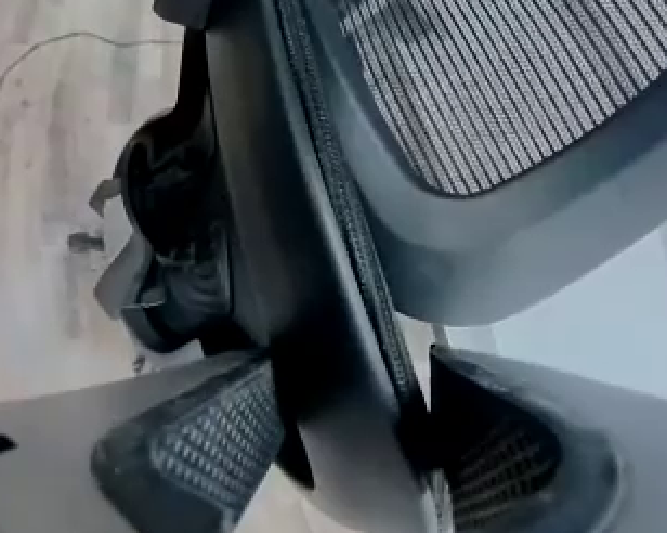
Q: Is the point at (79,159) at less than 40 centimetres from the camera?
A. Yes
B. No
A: B.
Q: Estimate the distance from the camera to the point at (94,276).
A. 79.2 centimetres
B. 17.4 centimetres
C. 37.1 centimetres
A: A.
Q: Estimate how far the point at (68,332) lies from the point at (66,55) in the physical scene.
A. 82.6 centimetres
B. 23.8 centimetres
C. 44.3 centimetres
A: A.
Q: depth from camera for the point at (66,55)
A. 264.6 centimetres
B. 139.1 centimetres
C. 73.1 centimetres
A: C.
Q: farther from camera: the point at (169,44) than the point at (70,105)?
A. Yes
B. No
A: A.
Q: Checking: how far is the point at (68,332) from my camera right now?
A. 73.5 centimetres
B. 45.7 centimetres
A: A.
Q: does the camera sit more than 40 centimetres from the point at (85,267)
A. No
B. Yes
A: B.
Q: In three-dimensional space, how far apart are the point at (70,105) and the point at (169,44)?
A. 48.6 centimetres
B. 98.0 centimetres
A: A.
